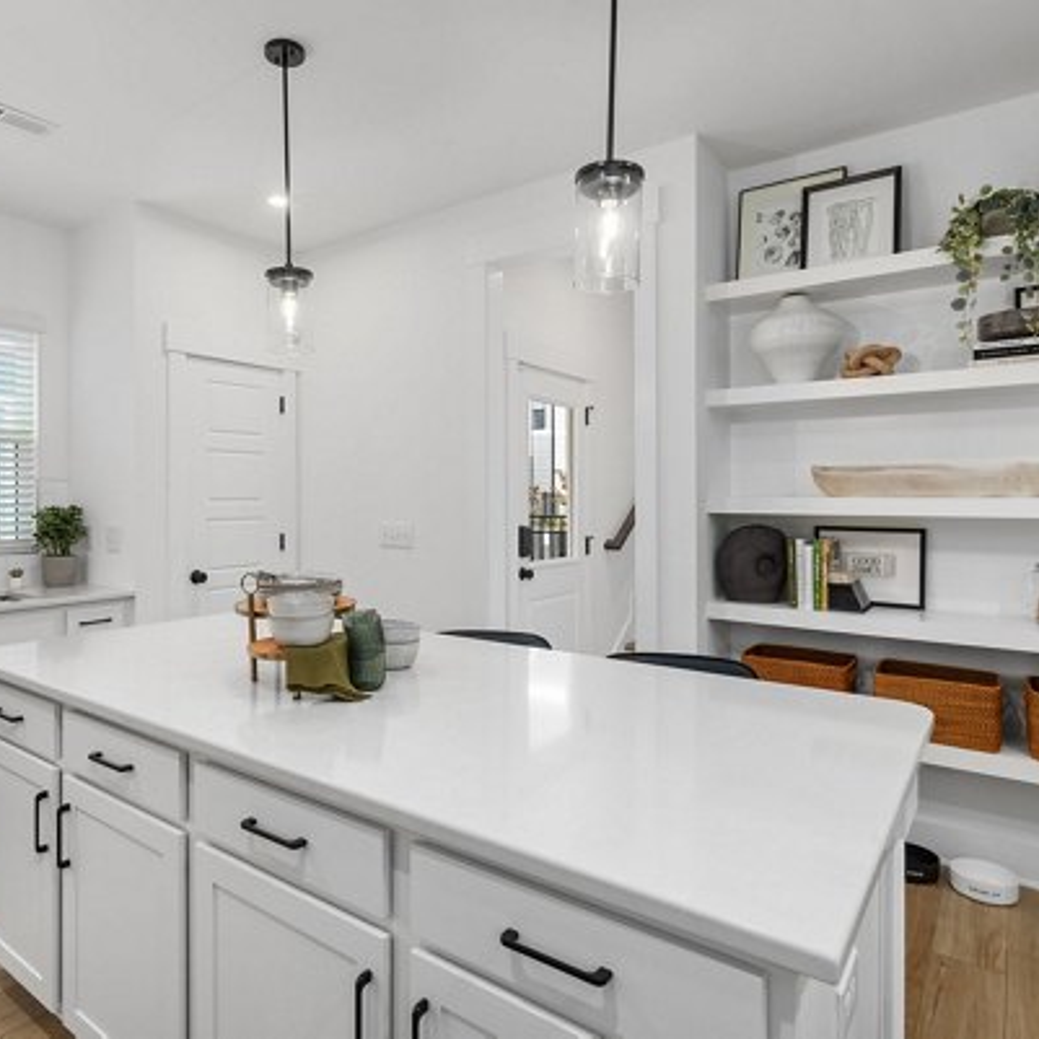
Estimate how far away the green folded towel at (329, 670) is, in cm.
158.9
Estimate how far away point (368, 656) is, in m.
1.662
